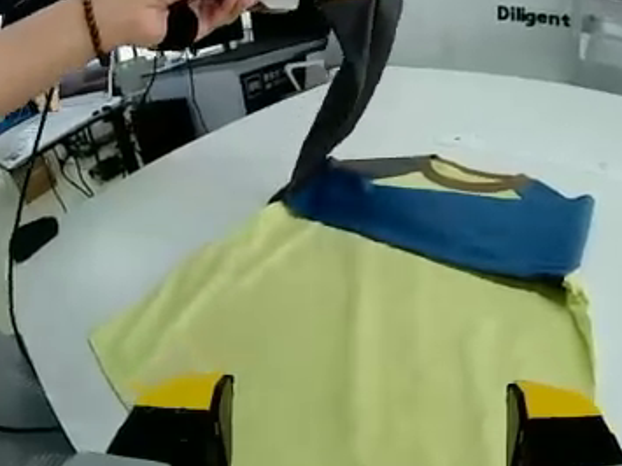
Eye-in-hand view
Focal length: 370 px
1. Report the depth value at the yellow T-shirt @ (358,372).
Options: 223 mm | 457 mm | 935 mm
223 mm
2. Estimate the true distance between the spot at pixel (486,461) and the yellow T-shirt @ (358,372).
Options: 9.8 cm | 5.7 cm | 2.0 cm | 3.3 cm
9.8 cm
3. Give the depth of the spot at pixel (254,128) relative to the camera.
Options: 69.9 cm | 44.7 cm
69.9 cm
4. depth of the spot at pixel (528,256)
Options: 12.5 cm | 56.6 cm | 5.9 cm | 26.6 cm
26.6 cm
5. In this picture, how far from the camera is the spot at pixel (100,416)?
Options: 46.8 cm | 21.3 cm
21.3 cm
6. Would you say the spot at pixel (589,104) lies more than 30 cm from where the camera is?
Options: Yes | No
Yes
